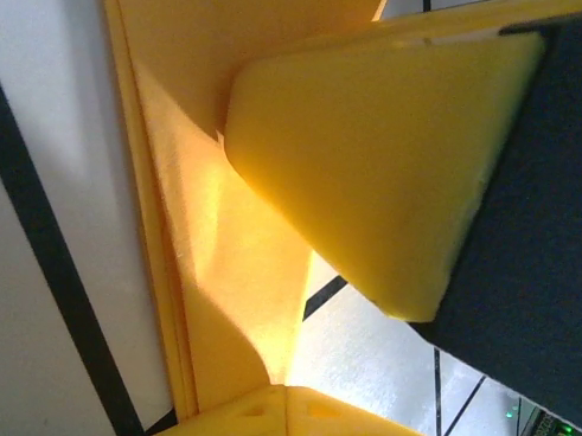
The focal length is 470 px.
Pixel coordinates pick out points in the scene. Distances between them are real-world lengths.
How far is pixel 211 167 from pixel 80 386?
0.120ft

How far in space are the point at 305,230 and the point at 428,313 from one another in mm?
19

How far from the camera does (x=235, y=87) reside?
6.8 cm

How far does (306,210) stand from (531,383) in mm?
35

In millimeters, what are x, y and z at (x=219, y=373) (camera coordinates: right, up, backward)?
(-12, -27, -80)

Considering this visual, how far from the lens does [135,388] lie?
0.226ft

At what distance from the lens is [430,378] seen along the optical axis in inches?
6.22

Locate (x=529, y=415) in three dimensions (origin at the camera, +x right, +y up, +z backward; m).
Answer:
(0.151, -0.125, -0.295)

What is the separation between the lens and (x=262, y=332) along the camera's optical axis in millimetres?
87

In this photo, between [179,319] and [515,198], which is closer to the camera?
[515,198]

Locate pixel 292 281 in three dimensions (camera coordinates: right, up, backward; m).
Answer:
(0.000, -0.012, -0.092)

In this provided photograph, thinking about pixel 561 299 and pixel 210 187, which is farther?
pixel 210 187

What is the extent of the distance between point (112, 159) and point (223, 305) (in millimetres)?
31

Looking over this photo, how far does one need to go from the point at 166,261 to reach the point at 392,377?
91 mm

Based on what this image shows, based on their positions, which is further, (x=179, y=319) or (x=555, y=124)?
(x=179, y=319)

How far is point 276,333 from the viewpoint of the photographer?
91mm

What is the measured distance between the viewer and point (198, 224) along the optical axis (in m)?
0.072

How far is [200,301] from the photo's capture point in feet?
0.246

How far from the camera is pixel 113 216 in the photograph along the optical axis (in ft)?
0.204

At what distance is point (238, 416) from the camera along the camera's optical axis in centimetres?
7.6
